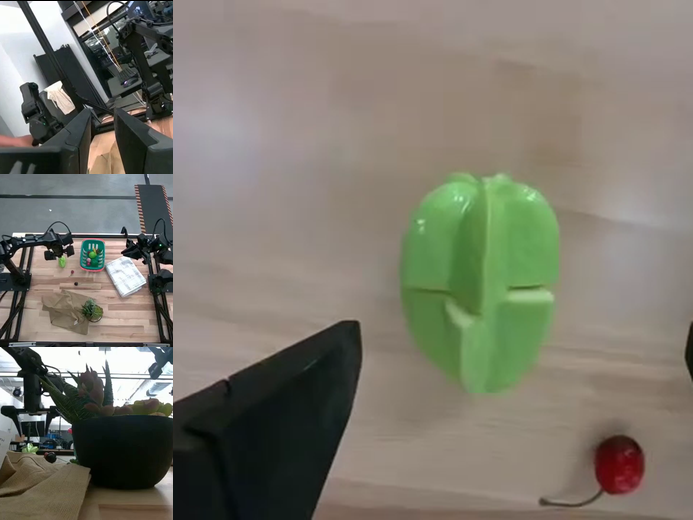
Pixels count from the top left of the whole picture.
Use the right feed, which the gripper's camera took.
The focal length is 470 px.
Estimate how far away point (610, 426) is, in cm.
20.3
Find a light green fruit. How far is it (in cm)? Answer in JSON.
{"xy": [478, 279], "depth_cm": 13.6}
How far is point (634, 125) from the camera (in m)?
0.165
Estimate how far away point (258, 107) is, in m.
0.155
